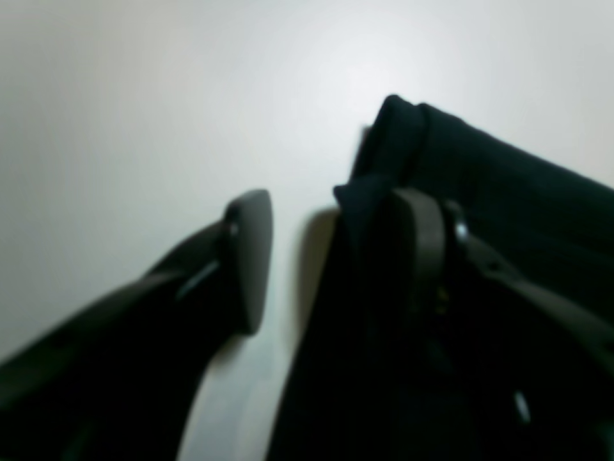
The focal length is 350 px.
Q: Looking at this photo, what's the depth of the point at (33,116)? Reply in plain English.
A: Its depth is about 4.8 inches.
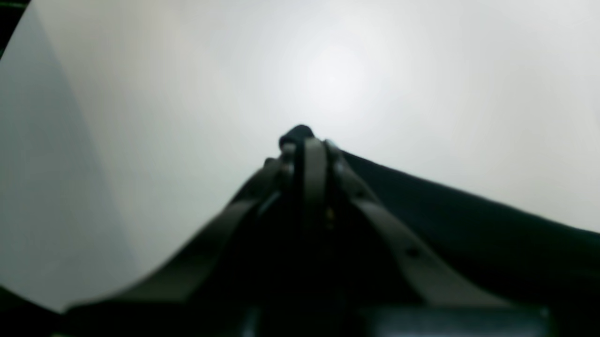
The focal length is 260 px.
Q: Looking at this photo, what's the depth of the point at (341,123)? Reply in plain English.
A: Its depth is about 8.0 inches.
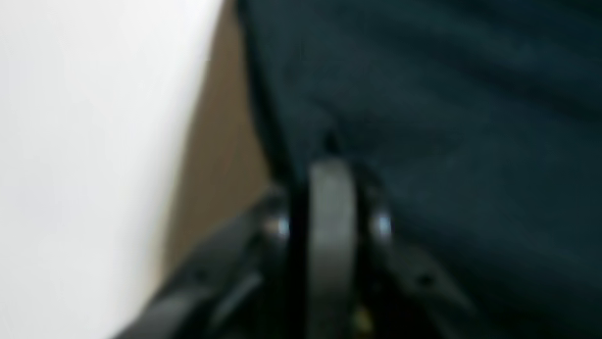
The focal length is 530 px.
Q: Looking at this photo, what's the depth of the point at (125,220)? Reply in plain English.
A: Its depth is about 6.3 inches.
